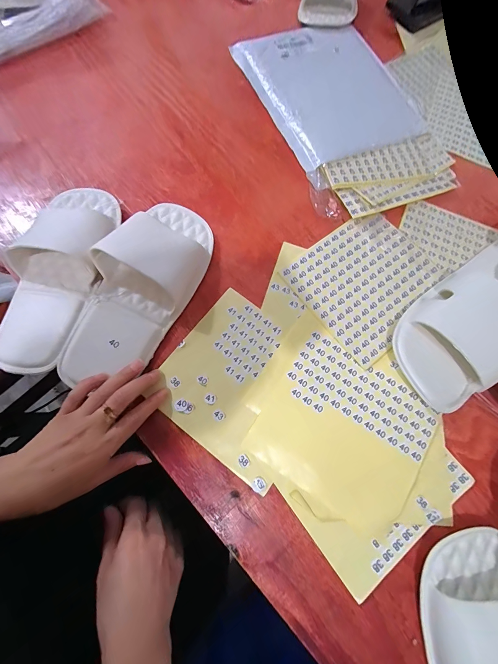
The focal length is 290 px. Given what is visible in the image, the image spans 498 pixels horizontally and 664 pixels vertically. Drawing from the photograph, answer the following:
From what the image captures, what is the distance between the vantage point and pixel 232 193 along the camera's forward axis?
1.261 feet

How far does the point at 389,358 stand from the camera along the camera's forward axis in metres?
0.333

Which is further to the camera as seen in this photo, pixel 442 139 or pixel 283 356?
pixel 442 139

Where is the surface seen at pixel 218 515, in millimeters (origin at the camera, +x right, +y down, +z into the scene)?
(-30, 180, 280)

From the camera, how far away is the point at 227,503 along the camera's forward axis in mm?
284

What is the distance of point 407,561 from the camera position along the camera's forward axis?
27.6 cm

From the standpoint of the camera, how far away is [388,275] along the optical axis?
1.186ft

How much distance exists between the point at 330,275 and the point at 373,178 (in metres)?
0.162

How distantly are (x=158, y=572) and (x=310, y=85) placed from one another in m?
0.634

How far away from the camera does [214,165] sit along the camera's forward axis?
39.4 centimetres

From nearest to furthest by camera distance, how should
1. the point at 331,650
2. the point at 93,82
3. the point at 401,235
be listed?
1. the point at 331,650
2. the point at 401,235
3. the point at 93,82

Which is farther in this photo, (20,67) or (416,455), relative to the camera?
(20,67)

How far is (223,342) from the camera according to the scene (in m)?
0.329

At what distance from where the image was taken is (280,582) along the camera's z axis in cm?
26.8

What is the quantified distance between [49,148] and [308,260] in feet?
1.286

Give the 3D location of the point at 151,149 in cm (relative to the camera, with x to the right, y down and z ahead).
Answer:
(-13.8, -25.8, 40.4)

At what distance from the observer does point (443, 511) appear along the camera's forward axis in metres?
0.290

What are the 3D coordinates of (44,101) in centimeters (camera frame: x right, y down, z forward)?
(-30.6, -34.4, 42.7)

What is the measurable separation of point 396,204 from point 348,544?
1.342ft

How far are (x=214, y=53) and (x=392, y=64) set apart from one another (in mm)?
292

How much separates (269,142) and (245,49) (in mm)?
182

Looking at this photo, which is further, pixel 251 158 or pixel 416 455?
pixel 251 158

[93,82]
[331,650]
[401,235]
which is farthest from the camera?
[93,82]
